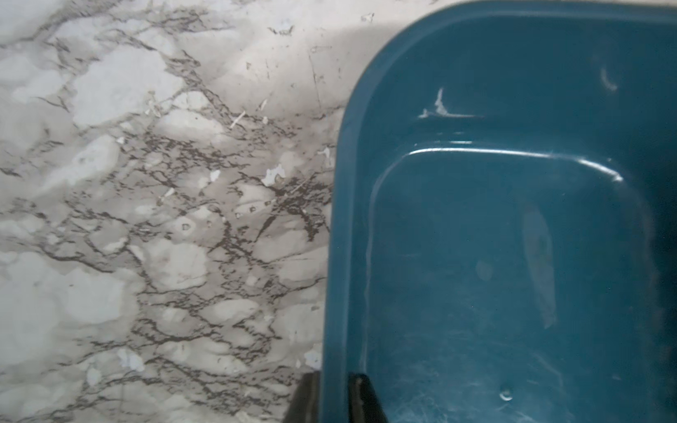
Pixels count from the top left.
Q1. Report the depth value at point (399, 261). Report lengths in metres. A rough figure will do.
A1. 0.13

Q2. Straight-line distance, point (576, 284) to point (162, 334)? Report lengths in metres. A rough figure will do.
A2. 0.19

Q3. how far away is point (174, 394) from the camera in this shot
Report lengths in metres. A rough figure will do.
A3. 0.12

